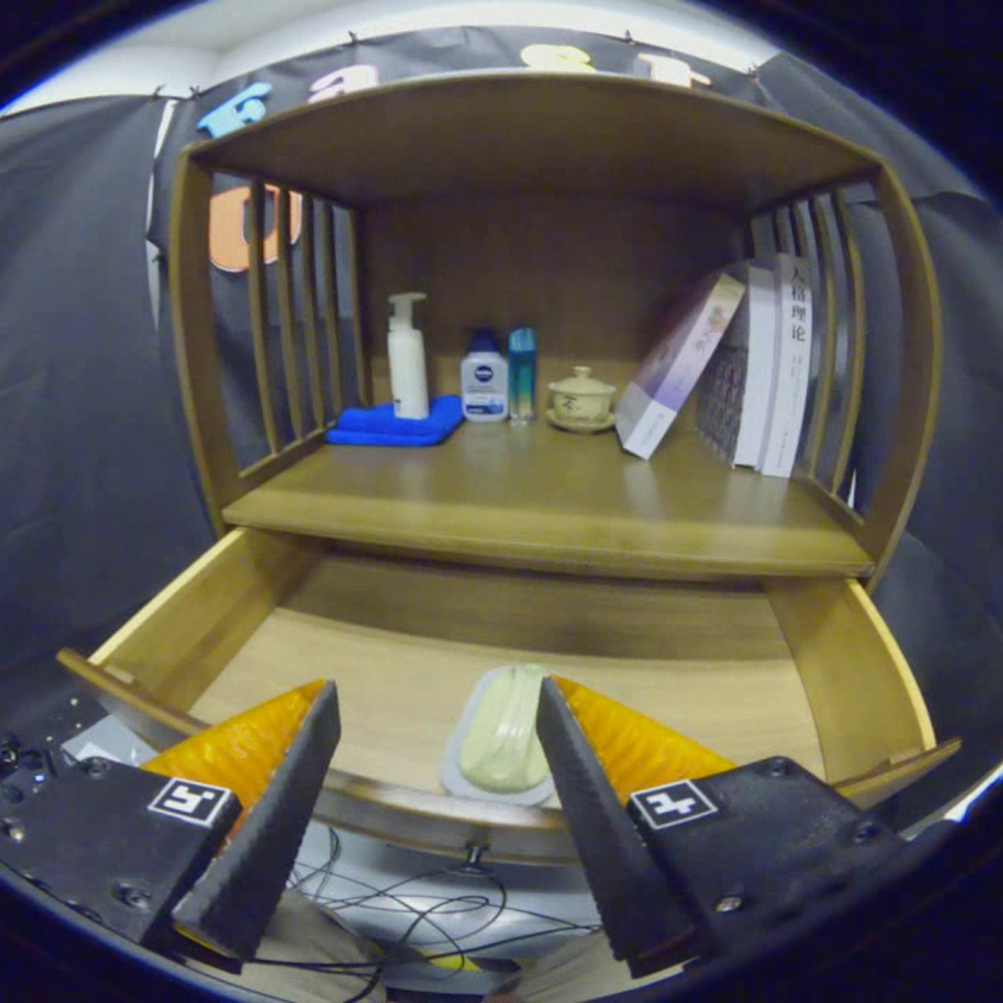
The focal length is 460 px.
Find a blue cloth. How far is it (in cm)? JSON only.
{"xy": [367, 426], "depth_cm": 49.5}
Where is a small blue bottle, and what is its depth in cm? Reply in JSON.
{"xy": [521, 343], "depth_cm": 50.1}
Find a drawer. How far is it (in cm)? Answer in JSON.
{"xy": [757, 663], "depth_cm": 30.0}
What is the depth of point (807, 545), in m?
0.26
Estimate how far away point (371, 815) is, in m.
0.15
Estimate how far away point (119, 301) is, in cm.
73.5
